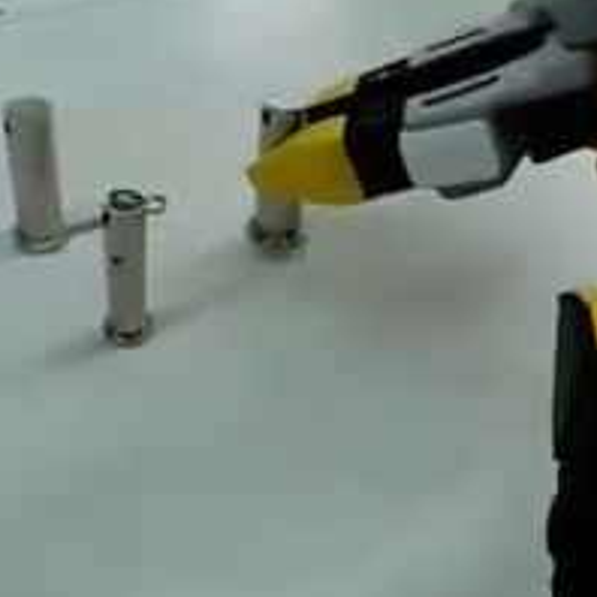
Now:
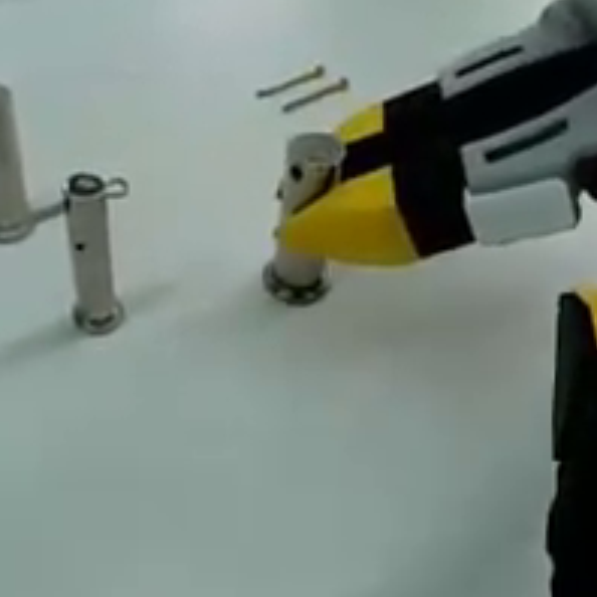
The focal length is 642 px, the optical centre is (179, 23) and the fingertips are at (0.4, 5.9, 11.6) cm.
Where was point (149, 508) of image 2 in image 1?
[169, 513]
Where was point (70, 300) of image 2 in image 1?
[102, 311]
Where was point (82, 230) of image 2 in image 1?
[120, 244]
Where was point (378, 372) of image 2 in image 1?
[395, 381]
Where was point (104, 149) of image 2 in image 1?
[137, 164]
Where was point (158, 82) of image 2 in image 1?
[193, 101]
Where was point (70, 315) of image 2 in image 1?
[101, 326]
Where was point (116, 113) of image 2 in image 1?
[148, 129]
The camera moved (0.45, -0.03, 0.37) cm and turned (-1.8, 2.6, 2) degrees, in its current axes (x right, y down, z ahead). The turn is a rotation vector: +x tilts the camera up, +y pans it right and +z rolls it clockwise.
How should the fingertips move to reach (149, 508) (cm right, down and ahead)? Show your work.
Same point in image 1: (169, 513)
Lens distortion: too large to triangulate
Estimated depth ≈ 14.5 cm
Right of the camera ≈ -0.9 cm
Down from the camera ≈ 13.9 cm
From the fingertips = (right, down, depth) - fingertips = (-0.9, 13.9, 14.5) - (0.4, 5.9, 11.6) = (-1.3, 8.0, 2.9) cm
Would closing now pinch that exact spot? no
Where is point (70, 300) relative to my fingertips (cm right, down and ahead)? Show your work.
Same point in image 1: (102, 311)
Lens distortion: too large to triangulate
Estimated depth ≈ 22.3 cm
Right of the camera ≈ -4.1 cm
Down from the camera ≈ 10.4 cm
From the fingertips = (right, down, depth) - fingertips = (-4.1, 10.4, 22.3) - (0.4, 5.9, 11.6) = (-4.5, 4.5, 10.7) cm
Would closing now pinch that exact spot? no
